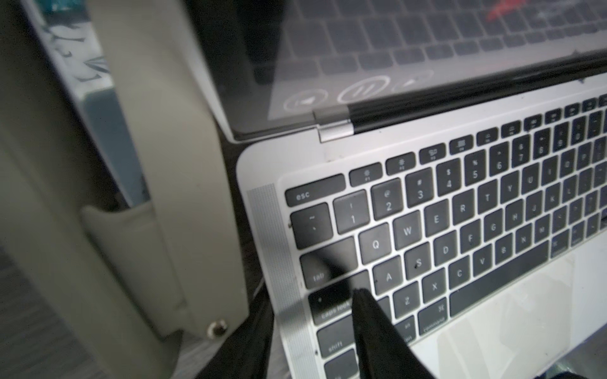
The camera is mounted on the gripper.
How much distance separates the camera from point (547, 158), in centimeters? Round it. 13 centimeters.
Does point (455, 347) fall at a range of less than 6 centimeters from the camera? No.
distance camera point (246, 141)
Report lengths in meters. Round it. 0.08 meters.
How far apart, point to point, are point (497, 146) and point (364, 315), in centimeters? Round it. 11 centimeters.
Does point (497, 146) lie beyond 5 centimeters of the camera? Yes.
